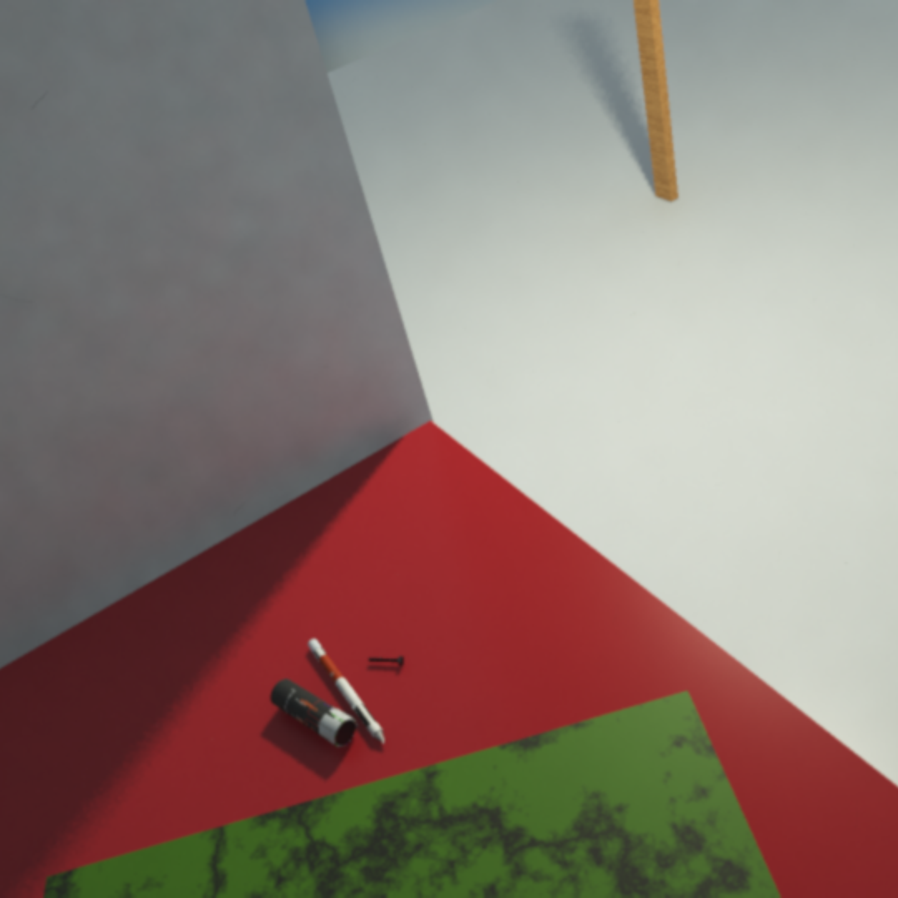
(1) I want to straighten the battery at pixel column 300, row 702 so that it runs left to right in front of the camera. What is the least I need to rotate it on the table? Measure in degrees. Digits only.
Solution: 40
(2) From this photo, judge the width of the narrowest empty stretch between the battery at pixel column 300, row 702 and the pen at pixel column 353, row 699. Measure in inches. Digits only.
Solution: 0.2
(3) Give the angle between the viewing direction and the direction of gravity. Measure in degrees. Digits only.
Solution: 53
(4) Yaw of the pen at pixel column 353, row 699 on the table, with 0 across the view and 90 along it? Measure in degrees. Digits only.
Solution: 58
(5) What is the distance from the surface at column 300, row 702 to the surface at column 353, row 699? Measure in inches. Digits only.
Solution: 1.5
